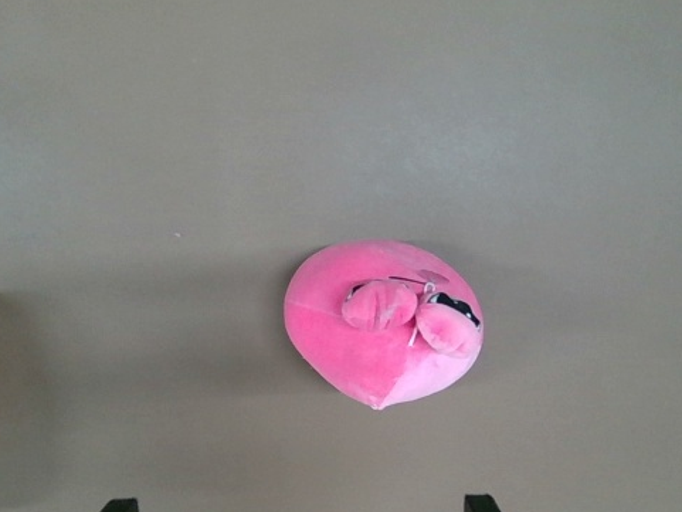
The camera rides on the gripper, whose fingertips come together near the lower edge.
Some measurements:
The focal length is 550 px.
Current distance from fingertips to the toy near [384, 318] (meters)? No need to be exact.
About 0.25 meters.
